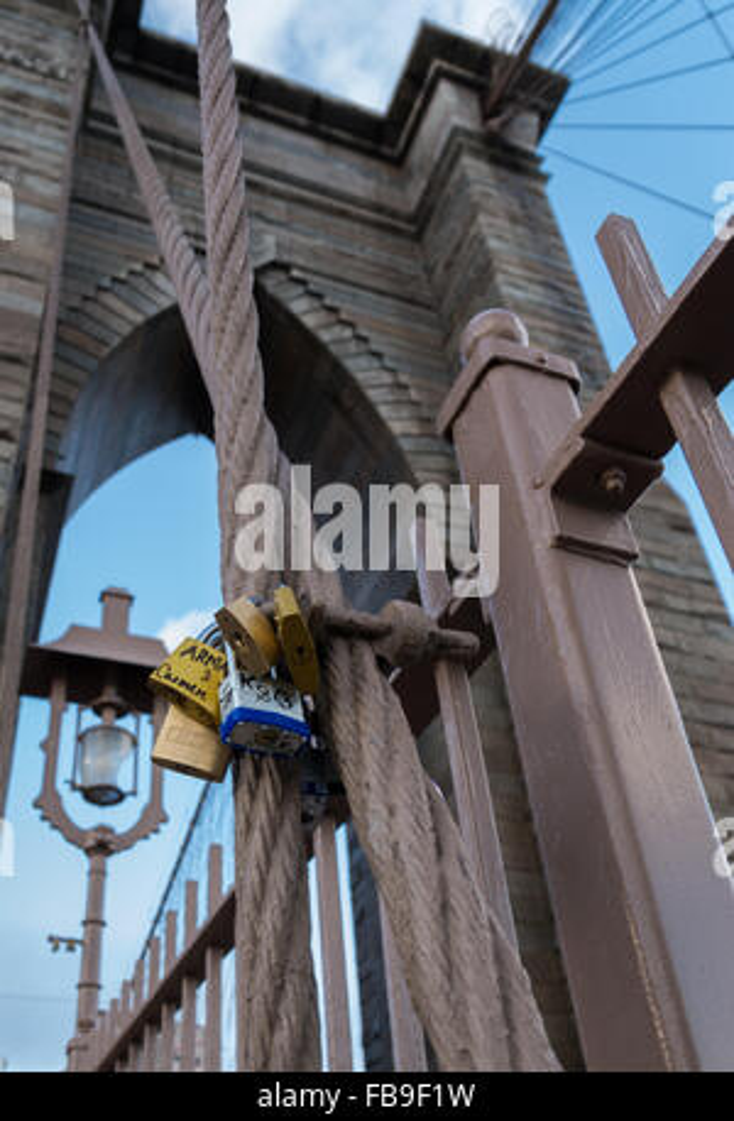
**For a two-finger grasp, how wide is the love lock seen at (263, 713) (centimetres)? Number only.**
4.3

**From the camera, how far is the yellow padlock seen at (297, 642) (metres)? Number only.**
0.717

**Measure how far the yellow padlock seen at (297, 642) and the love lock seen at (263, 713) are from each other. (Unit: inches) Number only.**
1.6

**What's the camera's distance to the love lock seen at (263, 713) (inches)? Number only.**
27.7

